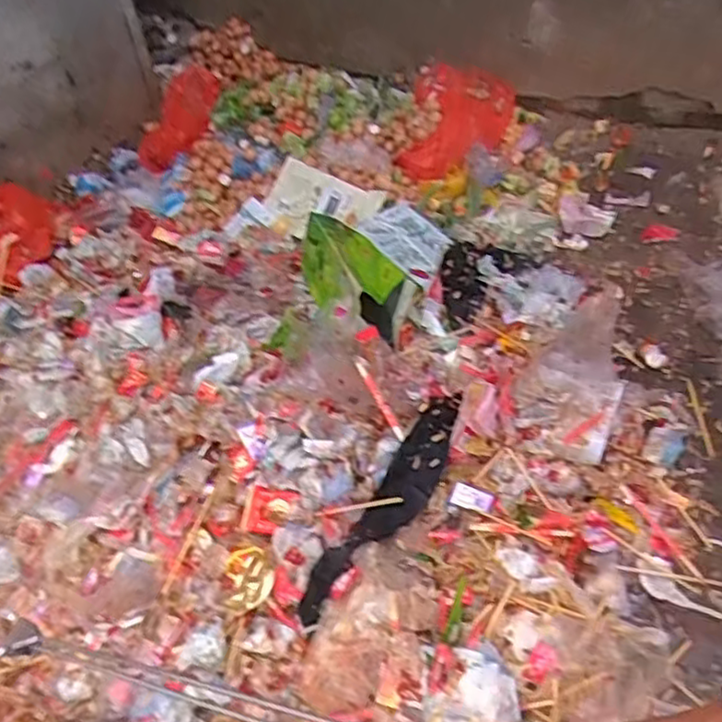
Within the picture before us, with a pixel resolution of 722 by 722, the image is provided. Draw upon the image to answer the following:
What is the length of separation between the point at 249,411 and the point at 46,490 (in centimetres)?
41.3

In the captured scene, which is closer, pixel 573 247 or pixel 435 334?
pixel 435 334

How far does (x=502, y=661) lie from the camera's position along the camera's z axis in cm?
113.1

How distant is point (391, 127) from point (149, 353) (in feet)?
3.775

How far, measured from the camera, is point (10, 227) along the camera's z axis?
5.894 feet

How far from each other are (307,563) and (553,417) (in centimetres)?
63.3

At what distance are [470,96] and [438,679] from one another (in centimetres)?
185.6

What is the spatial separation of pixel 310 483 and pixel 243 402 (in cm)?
21.7

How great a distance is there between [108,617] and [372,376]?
69.9cm

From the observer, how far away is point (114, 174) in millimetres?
2253

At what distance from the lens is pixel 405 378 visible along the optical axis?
1.591m

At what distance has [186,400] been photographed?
141.7 cm

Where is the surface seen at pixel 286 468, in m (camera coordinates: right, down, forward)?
(-0.146, 0.211, 1.352)

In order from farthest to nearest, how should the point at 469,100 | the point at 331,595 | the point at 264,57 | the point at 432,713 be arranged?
the point at 264,57 > the point at 469,100 > the point at 331,595 > the point at 432,713

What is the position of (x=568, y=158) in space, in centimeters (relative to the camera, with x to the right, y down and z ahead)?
(70.4, -68.5, 233.3)

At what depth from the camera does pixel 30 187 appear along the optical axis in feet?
6.994

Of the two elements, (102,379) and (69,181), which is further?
(69,181)

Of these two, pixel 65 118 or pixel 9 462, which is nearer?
pixel 9 462

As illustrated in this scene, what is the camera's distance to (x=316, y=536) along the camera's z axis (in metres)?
1.305

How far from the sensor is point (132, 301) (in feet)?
5.007

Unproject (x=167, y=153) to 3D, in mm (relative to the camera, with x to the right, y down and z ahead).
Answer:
(-615, -659, 2185)

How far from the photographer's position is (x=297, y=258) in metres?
1.847

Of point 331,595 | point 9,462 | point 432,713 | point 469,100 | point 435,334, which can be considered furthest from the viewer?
point 469,100
